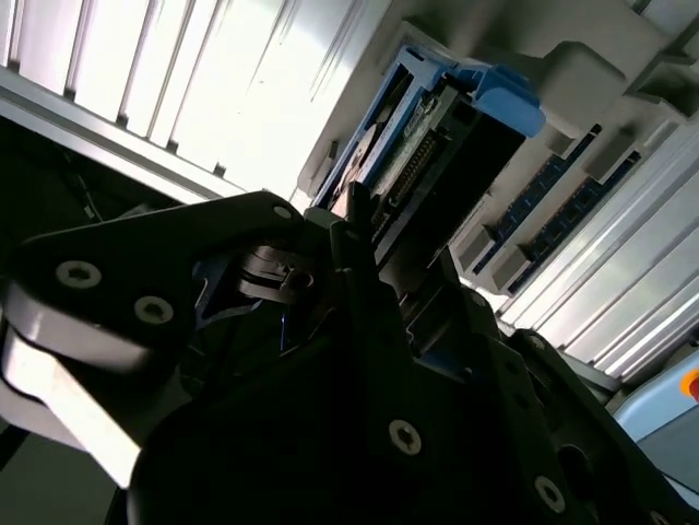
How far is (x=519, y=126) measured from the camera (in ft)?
0.366

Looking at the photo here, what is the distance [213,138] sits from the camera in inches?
13.02

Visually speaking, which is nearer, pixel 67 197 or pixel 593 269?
pixel 593 269

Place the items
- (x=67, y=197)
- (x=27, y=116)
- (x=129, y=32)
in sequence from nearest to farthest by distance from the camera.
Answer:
(x=129, y=32), (x=27, y=116), (x=67, y=197)

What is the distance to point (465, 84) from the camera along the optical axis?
0.129m

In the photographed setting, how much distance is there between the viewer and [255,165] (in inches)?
13.42

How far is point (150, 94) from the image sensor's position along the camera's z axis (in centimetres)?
31.5

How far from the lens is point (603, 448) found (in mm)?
96

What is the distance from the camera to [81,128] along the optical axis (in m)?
0.328

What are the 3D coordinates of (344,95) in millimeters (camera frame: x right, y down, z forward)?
(-3, -118, 310)

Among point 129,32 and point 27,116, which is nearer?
point 129,32

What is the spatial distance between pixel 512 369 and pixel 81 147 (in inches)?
14.12

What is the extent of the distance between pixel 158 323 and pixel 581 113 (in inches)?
7.01

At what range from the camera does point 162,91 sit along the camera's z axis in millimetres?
314

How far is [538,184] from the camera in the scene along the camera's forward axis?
320 mm

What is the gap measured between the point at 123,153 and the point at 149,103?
0.157 feet

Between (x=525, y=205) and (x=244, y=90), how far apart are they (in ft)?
0.738

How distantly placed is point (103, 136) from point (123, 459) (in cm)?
33.4

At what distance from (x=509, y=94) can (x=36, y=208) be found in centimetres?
148.6

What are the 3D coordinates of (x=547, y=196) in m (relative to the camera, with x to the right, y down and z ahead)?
(0.157, -0.050, 0.338)

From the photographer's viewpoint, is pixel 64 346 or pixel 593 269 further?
pixel 593 269

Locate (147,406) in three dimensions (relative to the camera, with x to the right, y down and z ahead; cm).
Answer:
(-3.2, 2.3, 6.8)

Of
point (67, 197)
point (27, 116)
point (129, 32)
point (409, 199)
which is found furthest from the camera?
point (67, 197)
